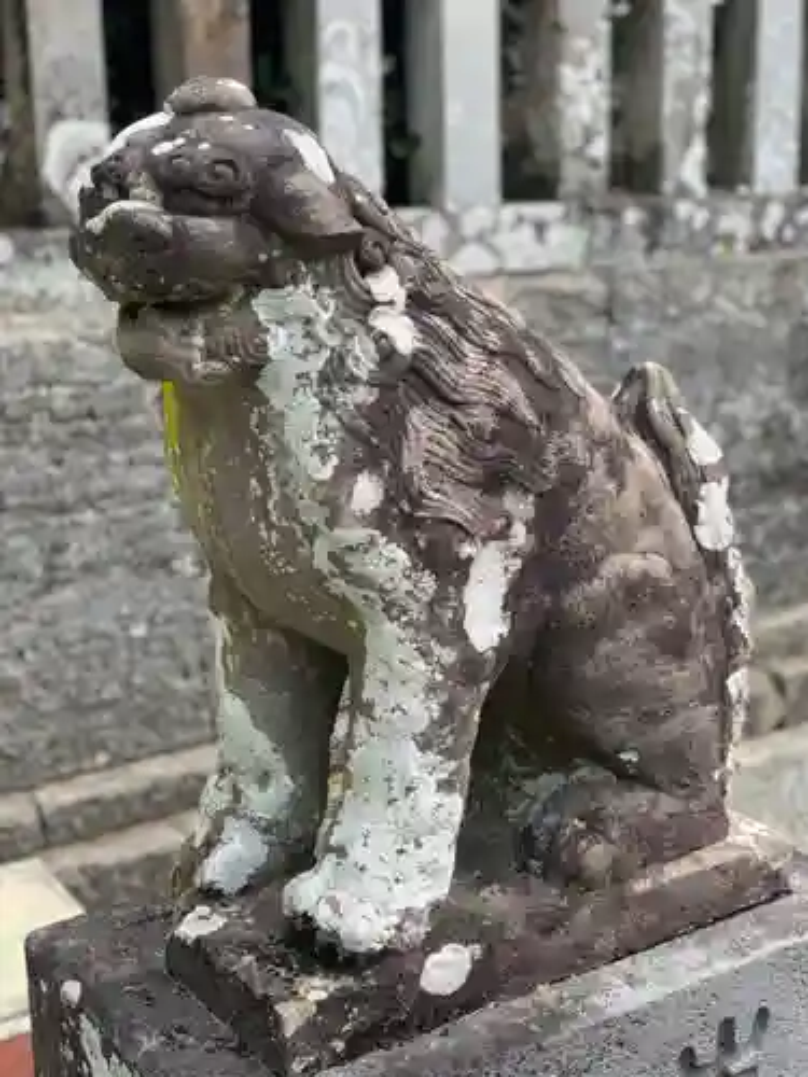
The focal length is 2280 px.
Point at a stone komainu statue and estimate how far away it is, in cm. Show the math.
Location: (408, 539)
Opposite edges: (169, 100), (602, 882)
Size in the image = sqrt((602 - 169)**2 + (882 - 100)**2) = 894 px
Real size ~ 68.0 cm
Depth = focal length * real size / size in the image = 2280 * 68.0 / 894 = 173.4 cm
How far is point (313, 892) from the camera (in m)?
1.739
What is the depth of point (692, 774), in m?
1.906
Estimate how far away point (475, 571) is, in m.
1.729
